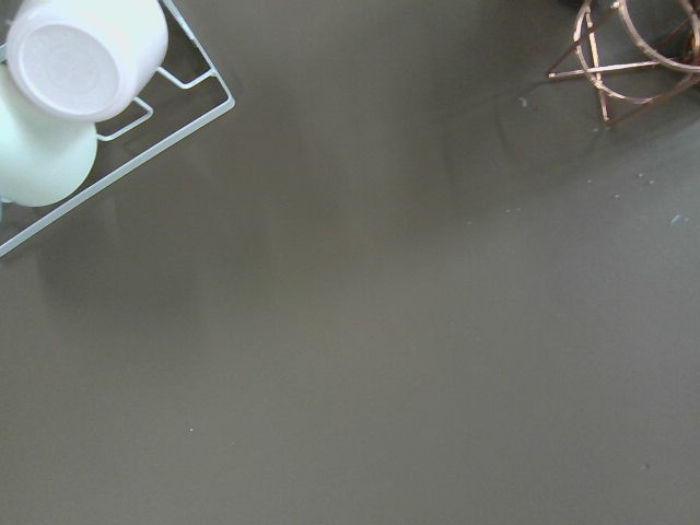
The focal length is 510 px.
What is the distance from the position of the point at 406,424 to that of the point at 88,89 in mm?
309

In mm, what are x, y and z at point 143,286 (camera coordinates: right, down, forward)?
(-162, 16, 399)

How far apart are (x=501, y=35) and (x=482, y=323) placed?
22.7 centimetres

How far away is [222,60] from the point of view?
400mm

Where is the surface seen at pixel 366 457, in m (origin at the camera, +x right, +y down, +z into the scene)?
(0.013, 0.149, 0.395)

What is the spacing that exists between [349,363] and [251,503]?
0.133 m

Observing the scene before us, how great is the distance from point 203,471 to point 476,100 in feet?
1.185

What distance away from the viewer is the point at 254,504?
0.396 meters

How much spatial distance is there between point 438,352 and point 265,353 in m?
0.135

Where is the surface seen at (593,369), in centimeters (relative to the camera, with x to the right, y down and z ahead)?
(19.0, 8.1, 39.8)

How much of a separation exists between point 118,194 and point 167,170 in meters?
0.043

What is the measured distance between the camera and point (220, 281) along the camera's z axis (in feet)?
1.309

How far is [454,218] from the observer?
400 mm

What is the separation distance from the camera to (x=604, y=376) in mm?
398

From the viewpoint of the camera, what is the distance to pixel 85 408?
15.67 inches

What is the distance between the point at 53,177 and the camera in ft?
0.979

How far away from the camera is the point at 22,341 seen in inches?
15.67

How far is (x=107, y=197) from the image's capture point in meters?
0.399
